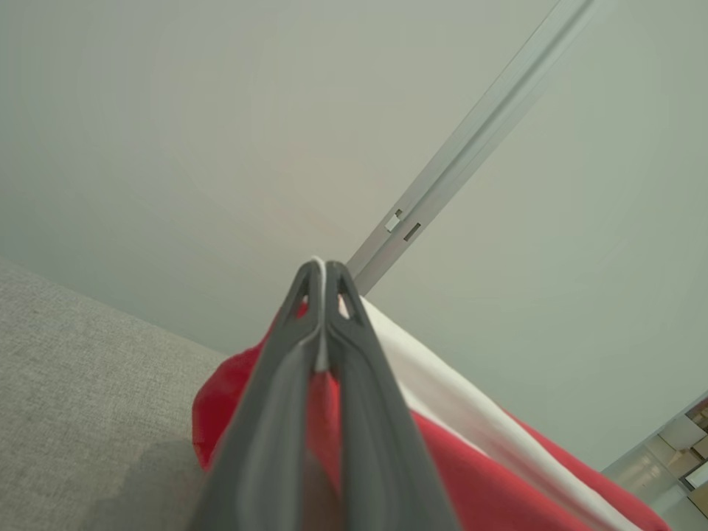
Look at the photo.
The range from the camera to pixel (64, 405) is 14.0 cm.
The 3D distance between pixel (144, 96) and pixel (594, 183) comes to 57.8 cm.
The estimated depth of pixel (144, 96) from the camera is 33.6 cm.
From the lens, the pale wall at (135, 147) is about 35.2 cm away.
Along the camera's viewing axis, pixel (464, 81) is 40.5 cm out.
